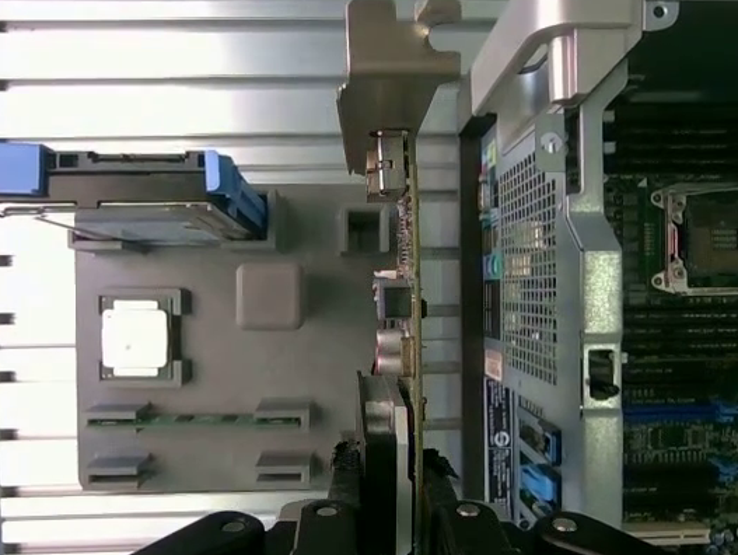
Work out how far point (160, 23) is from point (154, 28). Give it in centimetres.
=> roughly 0.5 cm
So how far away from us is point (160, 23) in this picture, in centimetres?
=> roughly 38.5 cm
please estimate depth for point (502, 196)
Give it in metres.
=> roughly 0.329 m
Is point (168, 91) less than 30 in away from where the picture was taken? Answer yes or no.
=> yes
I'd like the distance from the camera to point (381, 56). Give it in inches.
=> roughly 4.8 in
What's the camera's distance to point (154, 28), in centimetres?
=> roughly 38.5 cm
